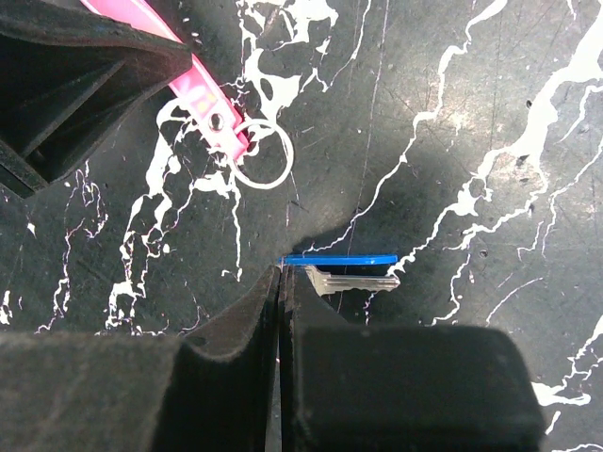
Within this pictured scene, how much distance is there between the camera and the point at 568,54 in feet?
0.40

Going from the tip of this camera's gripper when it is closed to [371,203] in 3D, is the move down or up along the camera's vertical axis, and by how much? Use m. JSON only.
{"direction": "up", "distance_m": 0.027}

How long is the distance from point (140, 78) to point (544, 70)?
14.7cm

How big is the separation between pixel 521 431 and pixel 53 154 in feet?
0.52

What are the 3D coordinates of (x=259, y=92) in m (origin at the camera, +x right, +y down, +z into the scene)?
(-0.018, -0.059, 0.159)

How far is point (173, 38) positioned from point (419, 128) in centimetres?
11.5

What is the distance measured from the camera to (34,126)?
11.8 cm

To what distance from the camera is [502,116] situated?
0.13 metres

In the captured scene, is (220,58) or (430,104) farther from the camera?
(220,58)

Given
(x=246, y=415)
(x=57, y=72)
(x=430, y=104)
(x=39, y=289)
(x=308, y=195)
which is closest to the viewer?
(x=246, y=415)

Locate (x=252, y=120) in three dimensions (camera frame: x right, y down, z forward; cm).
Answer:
(-2.2, -4.8, 16.3)

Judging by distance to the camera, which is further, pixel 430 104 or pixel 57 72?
pixel 430 104

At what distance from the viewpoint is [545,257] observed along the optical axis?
0.14m

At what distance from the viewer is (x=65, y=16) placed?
0.349 ft

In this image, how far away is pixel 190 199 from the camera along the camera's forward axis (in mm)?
180

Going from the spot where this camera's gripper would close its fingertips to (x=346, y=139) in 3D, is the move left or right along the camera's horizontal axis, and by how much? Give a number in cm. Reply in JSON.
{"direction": "right", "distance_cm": 2.6}

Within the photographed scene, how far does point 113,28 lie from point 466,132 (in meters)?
0.13

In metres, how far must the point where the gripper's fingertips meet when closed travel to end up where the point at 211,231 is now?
0.05

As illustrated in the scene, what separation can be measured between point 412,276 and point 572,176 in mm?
66

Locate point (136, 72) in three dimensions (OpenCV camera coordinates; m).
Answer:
(-0.064, -0.060, 0.141)

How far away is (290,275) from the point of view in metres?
0.13

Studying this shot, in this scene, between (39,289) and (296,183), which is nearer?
(296,183)

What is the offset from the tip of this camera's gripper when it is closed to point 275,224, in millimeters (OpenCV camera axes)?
(-4, -19, 18)

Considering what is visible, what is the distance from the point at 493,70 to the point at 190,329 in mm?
178

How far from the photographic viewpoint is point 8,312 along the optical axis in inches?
9.53

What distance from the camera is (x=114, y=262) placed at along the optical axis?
20.4 cm

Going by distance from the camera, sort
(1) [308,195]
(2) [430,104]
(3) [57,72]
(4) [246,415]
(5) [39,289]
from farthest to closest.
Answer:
(5) [39,289] → (1) [308,195] → (2) [430,104] → (3) [57,72] → (4) [246,415]
